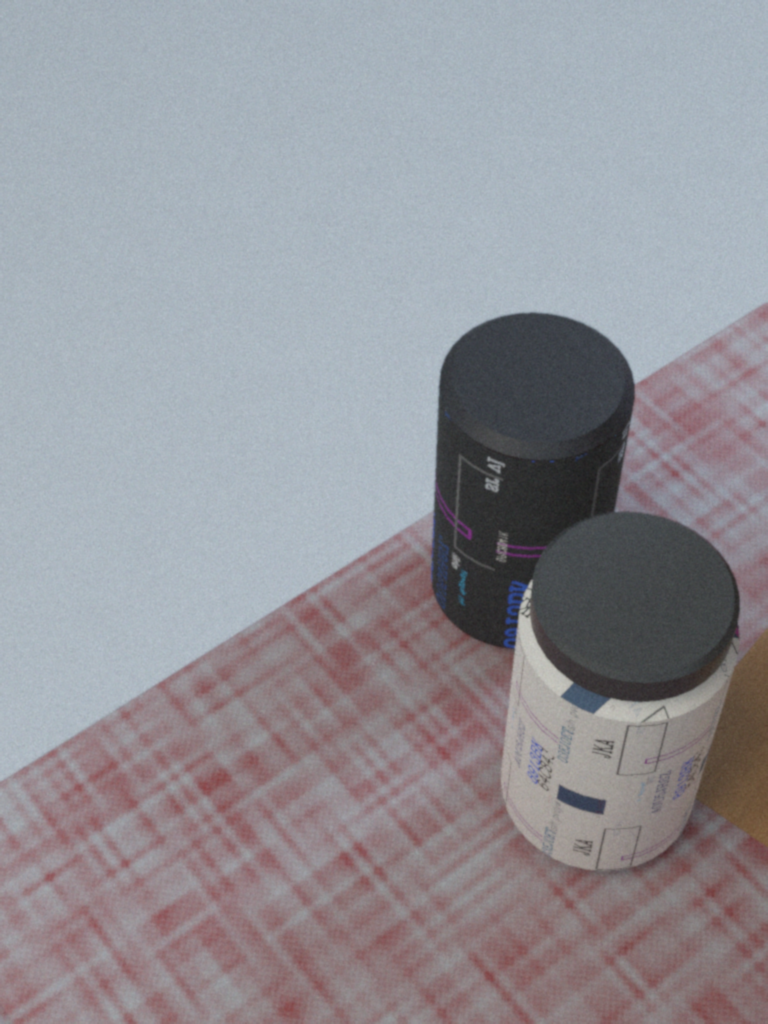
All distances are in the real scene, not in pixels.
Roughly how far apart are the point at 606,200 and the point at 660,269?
132mm

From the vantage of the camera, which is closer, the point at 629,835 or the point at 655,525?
the point at 655,525

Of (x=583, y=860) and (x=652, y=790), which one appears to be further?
(x=583, y=860)

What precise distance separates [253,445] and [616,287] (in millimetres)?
485

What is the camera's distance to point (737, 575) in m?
0.693

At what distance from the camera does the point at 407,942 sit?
0.600 m

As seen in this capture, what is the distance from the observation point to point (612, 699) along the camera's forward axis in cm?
52.9

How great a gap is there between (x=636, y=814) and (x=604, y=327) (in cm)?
152.4

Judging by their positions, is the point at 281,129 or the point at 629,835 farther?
the point at 281,129

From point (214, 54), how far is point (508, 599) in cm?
185.1

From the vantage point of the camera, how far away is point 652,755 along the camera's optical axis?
547 millimetres

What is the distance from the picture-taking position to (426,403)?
6.523 ft

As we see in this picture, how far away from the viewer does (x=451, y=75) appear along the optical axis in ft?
7.650

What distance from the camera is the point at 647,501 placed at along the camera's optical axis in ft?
2.345

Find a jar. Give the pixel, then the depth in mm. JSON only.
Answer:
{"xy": [617, 687], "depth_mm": 521}

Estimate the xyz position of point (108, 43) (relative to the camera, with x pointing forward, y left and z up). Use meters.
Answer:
(2.369, 0.369, 0.628)

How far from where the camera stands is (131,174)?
2.214m

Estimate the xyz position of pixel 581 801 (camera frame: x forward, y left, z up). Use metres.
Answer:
(0.574, -0.064, -0.094)
